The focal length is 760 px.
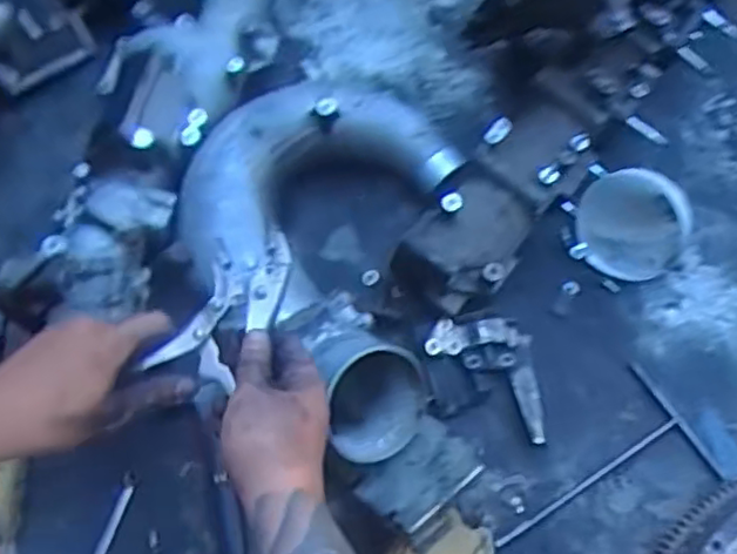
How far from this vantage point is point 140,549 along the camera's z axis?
0.807m

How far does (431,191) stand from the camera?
0.970 m

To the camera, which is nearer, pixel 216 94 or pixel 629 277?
pixel 216 94

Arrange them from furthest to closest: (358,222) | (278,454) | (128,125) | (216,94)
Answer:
(358,222)
(216,94)
(128,125)
(278,454)

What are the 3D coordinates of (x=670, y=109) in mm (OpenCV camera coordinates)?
(419, -232, 1048)

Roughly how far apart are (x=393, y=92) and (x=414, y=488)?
1.672ft

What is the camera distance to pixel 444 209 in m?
0.883

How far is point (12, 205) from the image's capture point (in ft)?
2.939

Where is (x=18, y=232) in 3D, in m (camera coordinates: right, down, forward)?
(-0.415, -0.052, 0.894)

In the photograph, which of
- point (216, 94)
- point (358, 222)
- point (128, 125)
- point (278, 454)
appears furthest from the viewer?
point (358, 222)

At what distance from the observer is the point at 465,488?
28.81 inches

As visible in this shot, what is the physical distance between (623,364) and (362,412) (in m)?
0.374

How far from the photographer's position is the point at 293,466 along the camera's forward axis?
457mm

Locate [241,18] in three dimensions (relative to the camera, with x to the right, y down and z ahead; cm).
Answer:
(-14.4, -29.3, 85.6)

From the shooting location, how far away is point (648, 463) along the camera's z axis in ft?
3.035

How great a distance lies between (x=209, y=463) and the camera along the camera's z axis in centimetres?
85.6

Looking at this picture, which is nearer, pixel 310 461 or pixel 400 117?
pixel 310 461

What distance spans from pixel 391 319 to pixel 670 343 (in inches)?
14.62

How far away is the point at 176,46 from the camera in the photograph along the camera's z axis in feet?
2.834

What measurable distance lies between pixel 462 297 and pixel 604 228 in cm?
25.2

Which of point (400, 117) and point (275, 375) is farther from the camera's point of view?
point (400, 117)

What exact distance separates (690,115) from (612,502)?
0.566 metres

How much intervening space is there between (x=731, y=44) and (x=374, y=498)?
0.856 m
